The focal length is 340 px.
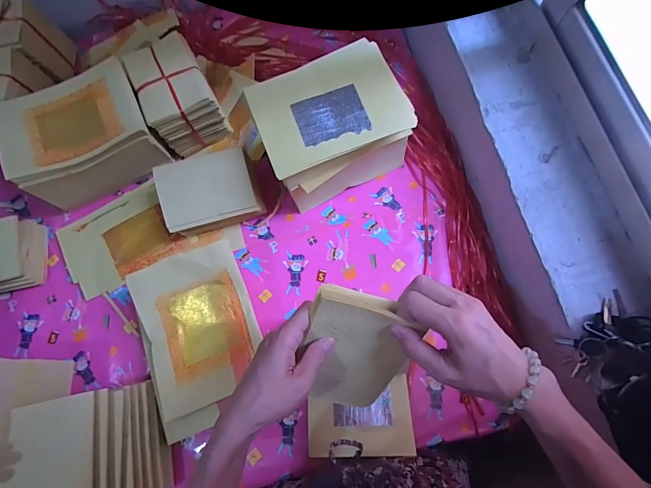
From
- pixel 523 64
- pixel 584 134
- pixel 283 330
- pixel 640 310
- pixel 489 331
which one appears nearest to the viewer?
pixel 489 331

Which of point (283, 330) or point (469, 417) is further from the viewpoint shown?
point (469, 417)

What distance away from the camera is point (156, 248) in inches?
25.34

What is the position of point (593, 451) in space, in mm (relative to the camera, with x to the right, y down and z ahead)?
(217, 169, 274)

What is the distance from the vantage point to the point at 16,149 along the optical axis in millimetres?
559

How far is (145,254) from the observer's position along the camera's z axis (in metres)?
0.644

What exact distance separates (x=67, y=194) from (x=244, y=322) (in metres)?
0.428

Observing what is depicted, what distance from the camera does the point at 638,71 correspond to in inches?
38.54

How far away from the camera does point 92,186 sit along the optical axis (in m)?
0.641

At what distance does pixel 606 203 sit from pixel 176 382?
669mm

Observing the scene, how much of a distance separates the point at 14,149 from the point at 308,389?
626mm

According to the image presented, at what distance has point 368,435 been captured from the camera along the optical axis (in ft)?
1.647

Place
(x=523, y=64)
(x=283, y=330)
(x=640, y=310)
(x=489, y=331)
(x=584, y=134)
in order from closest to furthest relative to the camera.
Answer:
(x=489, y=331) → (x=283, y=330) → (x=640, y=310) → (x=584, y=134) → (x=523, y=64)

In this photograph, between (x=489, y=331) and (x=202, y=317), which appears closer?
(x=489, y=331)

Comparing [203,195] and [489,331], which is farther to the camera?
[203,195]

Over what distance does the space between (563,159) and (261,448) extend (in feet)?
2.164

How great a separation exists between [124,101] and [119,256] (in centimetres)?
28.0

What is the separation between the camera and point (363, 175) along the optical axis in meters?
0.653

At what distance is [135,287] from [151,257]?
126mm

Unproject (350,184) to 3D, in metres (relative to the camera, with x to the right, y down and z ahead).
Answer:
(0.049, -0.115, 0.656)

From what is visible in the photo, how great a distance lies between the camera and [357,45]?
0.546 metres

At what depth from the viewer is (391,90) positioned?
0.532 m

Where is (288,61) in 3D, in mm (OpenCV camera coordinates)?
(-78, -391, 727)
